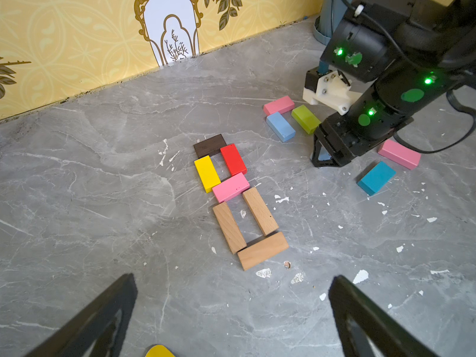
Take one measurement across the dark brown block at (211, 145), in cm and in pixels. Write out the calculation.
Real size ≈ 5.9 cm
Edge pixels: (196, 152), (224, 141)
Size in the image = √((224 - 196)² + (152 - 141)²) = 30 px
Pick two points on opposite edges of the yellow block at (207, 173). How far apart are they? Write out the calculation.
Real size ≈ 5.7 cm
Edge pixels: (201, 158), (213, 186)
Size in the image = √((213 - 201)² + (186 - 158)²) = 30 px
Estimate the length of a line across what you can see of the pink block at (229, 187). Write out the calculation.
Real size ≈ 5.9 cm
Edge pixels: (215, 196), (246, 179)
Size in the image = √((246 - 215)² + (196 - 179)²) = 35 px
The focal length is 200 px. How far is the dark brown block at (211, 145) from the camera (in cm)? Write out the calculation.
Depth = focal length · real size / size in the image = 200 · 5.9 / 30 = 39.3 cm
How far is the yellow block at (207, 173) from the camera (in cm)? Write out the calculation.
Depth = focal length · real size / size in the image = 200 · 5.7 / 30 = 38.0 cm
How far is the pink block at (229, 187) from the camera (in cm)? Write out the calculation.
Depth = focal length · real size / size in the image = 200 · 5.9 / 35 = 33.7 cm
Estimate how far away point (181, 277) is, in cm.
29.4
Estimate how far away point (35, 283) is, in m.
0.30
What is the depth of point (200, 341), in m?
0.26
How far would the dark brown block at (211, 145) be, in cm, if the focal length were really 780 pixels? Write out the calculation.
Depth = focal length · real size / size in the image = 780 · 5.9 / 30 = 153.4 cm
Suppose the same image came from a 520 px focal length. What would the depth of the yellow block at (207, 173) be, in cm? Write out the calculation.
Depth = focal length · real size / size in the image = 520 · 5.7 / 30 = 98.8 cm
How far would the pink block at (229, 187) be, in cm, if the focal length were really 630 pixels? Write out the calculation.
Depth = focal length · real size / size in the image = 630 · 5.9 / 35 = 106.2 cm
